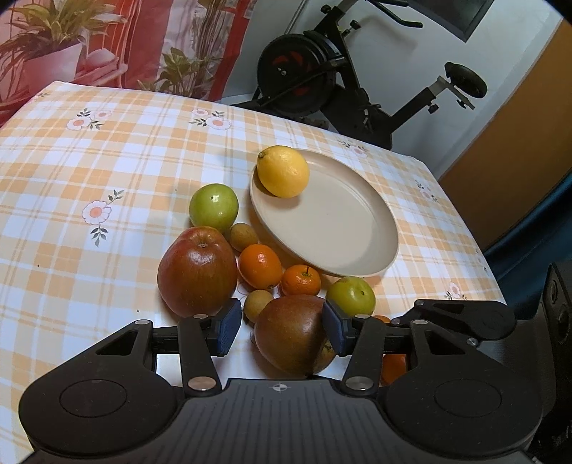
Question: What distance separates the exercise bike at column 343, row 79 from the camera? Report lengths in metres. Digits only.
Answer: 1.070

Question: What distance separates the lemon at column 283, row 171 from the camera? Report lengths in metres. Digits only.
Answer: 0.273

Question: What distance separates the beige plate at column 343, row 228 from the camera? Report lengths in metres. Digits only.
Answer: 0.320

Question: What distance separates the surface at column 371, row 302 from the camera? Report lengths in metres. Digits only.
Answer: 0.223

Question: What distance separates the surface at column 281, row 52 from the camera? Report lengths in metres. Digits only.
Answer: 1.138

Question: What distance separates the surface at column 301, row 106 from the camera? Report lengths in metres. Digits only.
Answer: 1.275

